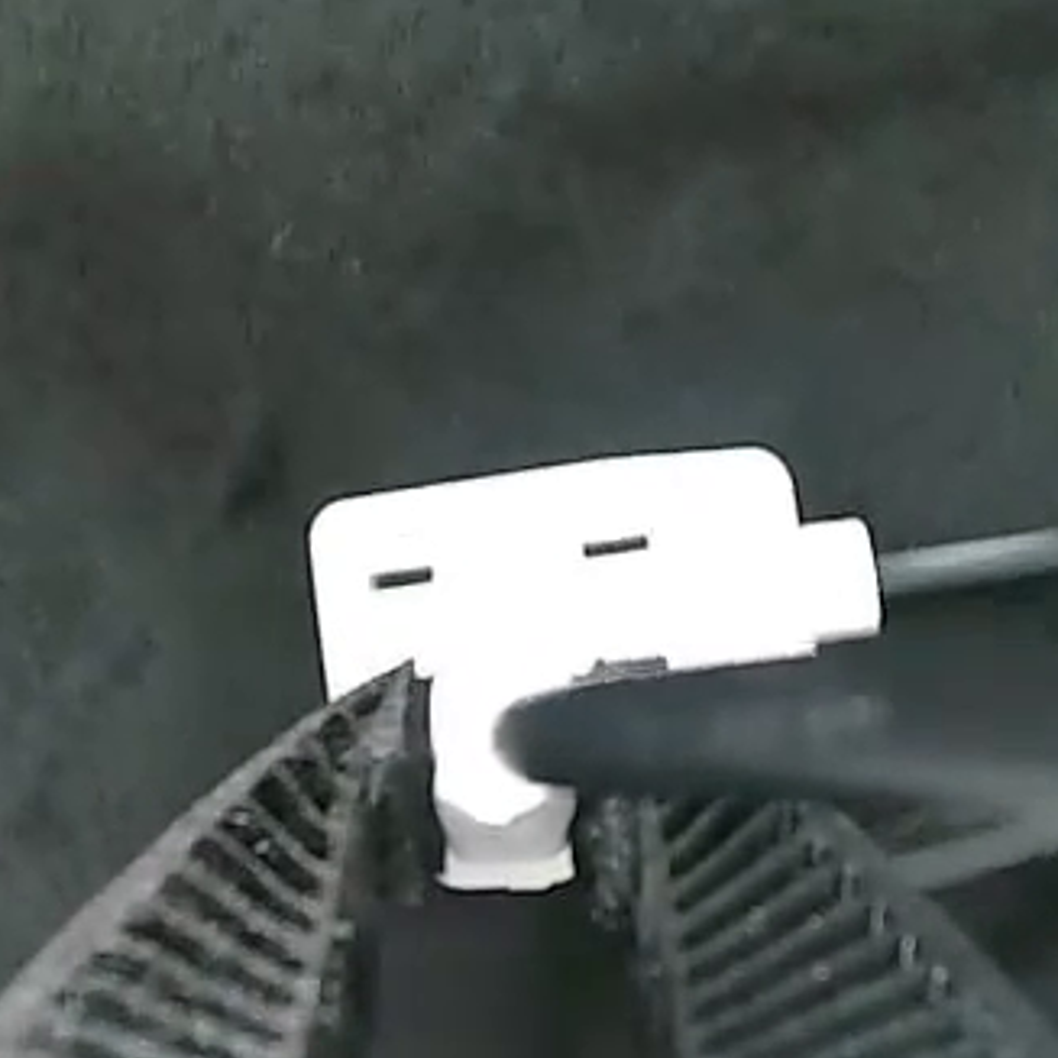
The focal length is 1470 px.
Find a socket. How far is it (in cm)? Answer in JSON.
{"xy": [554, 574], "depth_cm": 13.8}
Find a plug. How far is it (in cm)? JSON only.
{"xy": [503, 829], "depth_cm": 12.1}
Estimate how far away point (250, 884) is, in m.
0.10
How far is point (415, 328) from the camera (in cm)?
16.9
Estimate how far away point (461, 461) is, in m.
0.17
